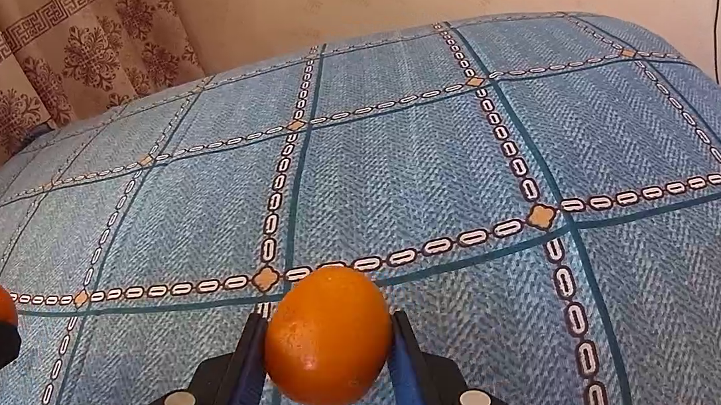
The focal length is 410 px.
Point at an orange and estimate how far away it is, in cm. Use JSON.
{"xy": [329, 334], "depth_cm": 10.1}
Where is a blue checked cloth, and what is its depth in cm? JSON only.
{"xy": [580, 223], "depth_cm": 14.9}
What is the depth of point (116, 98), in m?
0.695
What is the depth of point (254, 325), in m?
0.110
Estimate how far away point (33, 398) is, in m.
0.171
